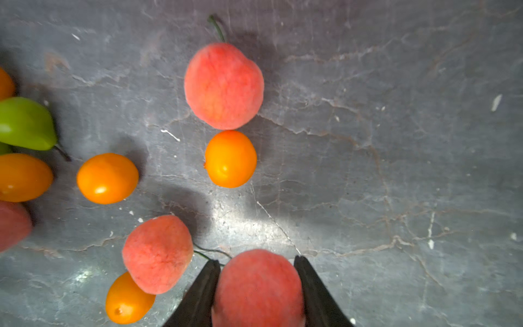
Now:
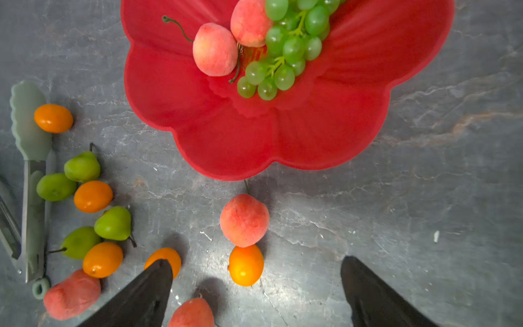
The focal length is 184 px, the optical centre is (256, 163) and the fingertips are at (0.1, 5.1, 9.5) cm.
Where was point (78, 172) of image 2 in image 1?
out of view
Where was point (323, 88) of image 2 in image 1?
out of view
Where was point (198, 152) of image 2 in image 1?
out of view
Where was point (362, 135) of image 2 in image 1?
out of view
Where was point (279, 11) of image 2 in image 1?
out of view
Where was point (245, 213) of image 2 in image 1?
[226, 61]
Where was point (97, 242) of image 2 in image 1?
[5, 152]
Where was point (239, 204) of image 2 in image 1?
[214, 48]
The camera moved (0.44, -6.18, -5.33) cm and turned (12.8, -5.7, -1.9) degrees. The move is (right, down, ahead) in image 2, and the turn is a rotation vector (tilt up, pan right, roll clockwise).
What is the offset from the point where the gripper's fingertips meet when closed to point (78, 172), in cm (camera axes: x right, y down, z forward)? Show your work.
Match in image 1: out of view, so can't triangulate
Estimated depth ≈ 20.3 cm
Right of the camera = (x - centre x) × depth / focal length = (78 - 256) × 20.3 / 184 = -19.6 cm
Down from the camera = (y - centre y) × depth / focal length = (172 - 163) × 20.3 / 184 = 1.0 cm
From the fingertips = (right, down, depth) - fingertips = (-19.6, 1.0, 20.3) - (0.1, 5.1, 9.5) = (-19.7, -4.1, 10.8) cm
Between the fingers? no
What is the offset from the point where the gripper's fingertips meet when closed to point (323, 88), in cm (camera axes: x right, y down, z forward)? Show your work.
Match in image 1: out of view, so can't triangulate
Estimated depth ≈ 16.9 cm
Right of the camera ≈ 6.2 cm
Down from the camera ≈ -6.4 cm
From the fingertips = (right, down, depth) - fingertips = (6.2, -6.4, 16.9) - (0.1, 5.1, 9.5) = (6.1, -11.5, 7.4) cm
Between the fingers? no
